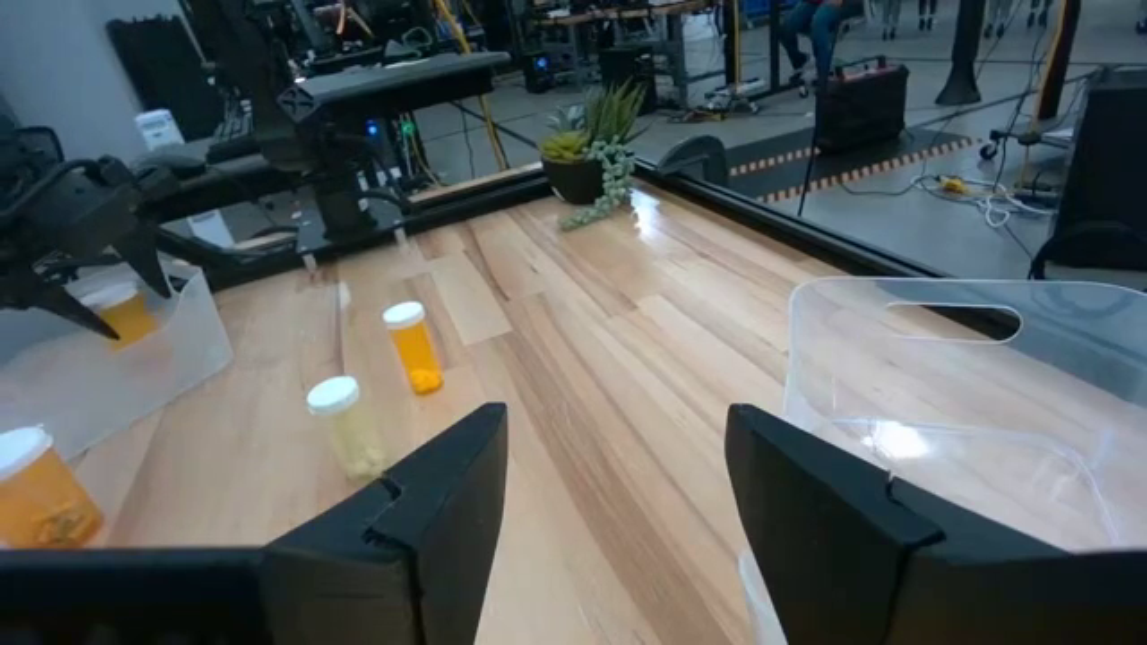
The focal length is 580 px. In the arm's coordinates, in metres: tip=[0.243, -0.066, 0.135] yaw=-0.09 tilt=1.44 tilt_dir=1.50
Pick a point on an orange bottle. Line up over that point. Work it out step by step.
Orange bottle: pixel (49, 513)
Going straight down, the gripper lands: below the image
Gap right in the image ~ -0.322 m
Gap up in the image ~ 0.142 m
Image right, in the arm's axes = (cos(yaw), sin(yaw)) = (cos(-0.09), sin(-0.09)) = (0.996, -0.090)
Image up, in the arm's axes = (-sin(yaw), cos(yaw)) = (0.090, 0.996)
Move = gap right * image right + gap up * image up = -0.322 * (0.996, -0.090) + 0.142 * (0.090, 0.996) = (-0.308, 0.170) m
New position = tip + move = (0.243, -0.066) + (-0.308, 0.170) = (-0.065, 0.104) m
Distance to move = sqrt((-0.308)**2 + 0.170**2) = 0.352 m
Already lined up (within 0.02 m)? 0.352 >= 0.02, so no
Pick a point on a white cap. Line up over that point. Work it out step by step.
White cap: pixel (332, 395)
Going straight down, the gripper lands: below the image
Gap right in the image ~ -0.151 m
Gap up in the image ~ 0.164 m
Image right, in the arm's axes = (cos(yaw), sin(yaw)) = (cos(-0.09), sin(-0.09)) = (0.996, -0.090)
Image up, in the arm's axes = (-sin(yaw), cos(yaw)) = (0.090, 0.996)
Move = gap right * image right + gap up * image up = -0.151 * (0.996, -0.090) + 0.164 * (0.090, 0.996) = (-0.136, 0.177) m
New position = tip + move = (0.243, -0.066) + (-0.136, 0.177) = (0.107, 0.111) m
Distance to move = sqrt((-0.136)**2 + 0.177**2) = 0.223 m
Already lined up (within 0.02 m)? 0.223 >= 0.02, so no
